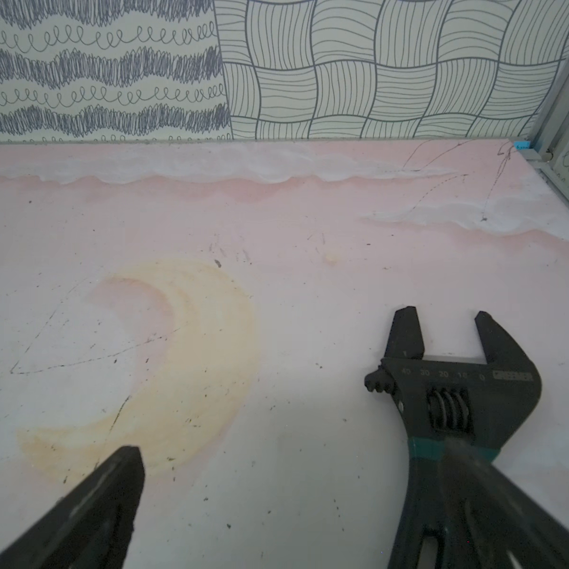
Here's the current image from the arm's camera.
Operator: In this wrist-cam shot, is the black adjustable wrench at pixel 458,379 right of the fingers? True or false?
Robot: True.
Operator: Estimate how much forward motion is left before the fingertips draw even with the black adjustable wrench at pixel 458,379. Answer in inches. Leave out the unit.
Robot: 2.8
